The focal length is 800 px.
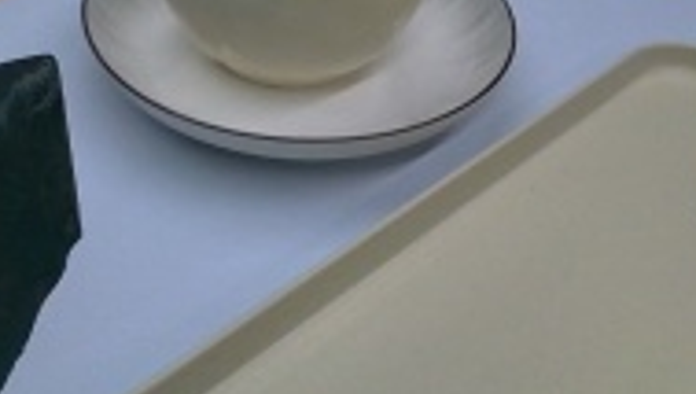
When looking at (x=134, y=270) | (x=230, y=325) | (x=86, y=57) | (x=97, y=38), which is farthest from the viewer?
(x=86, y=57)

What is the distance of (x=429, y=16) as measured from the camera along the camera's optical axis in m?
0.365

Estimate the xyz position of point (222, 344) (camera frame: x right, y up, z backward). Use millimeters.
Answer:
(-36, -42, -231)

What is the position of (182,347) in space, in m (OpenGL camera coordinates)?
(-0.050, -0.046, -0.246)

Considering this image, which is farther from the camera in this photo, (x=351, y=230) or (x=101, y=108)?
(x=101, y=108)

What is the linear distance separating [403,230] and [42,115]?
0.194m

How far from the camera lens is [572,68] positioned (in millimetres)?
372

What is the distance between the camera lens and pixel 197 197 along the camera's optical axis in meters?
0.292

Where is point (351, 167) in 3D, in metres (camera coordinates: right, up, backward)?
(0.001, 0.012, -0.310)

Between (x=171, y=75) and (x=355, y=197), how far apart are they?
0.316ft

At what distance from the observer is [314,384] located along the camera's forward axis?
23.7 cm

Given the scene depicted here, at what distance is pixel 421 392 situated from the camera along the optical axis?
0.239 m

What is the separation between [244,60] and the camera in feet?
0.994

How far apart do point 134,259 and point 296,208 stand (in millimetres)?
60

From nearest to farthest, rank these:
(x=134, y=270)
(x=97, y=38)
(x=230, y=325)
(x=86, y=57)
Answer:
(x=230, y=325) < (x=134, y=270) < (x=97, y=38) < (x=86, y=57)

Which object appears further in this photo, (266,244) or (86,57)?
(86,57)

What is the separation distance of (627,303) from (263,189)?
133mm

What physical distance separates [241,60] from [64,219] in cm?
21.8

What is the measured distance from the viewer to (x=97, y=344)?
0.244 m

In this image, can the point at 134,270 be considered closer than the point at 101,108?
Yes

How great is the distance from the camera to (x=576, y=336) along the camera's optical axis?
0.259m

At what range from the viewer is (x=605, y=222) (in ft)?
0.970

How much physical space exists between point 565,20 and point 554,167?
4.79 inches
